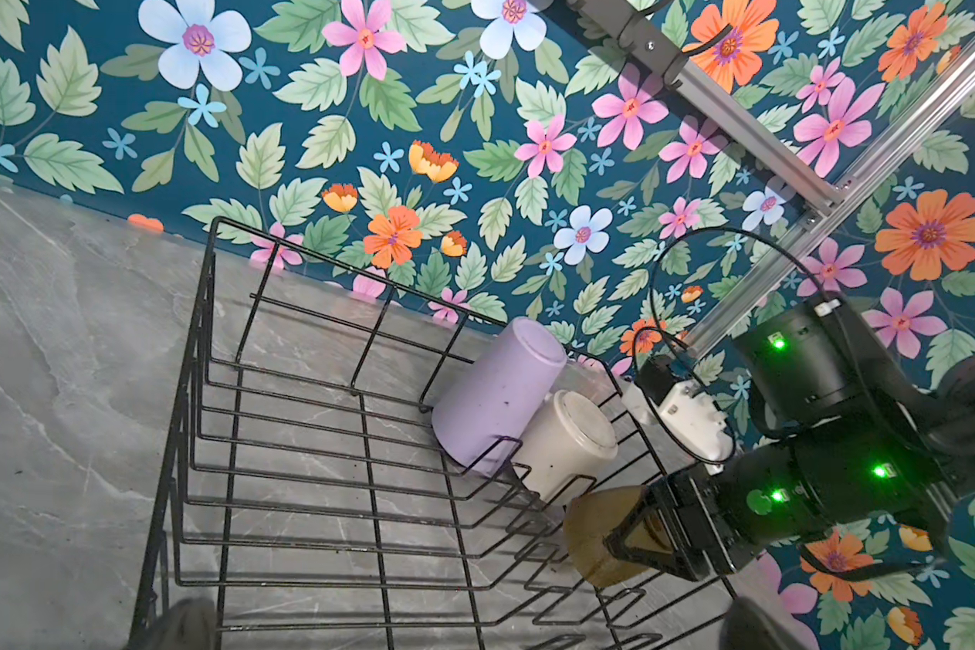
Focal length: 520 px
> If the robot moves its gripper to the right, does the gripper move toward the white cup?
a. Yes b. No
a.
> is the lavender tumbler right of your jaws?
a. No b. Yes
b.
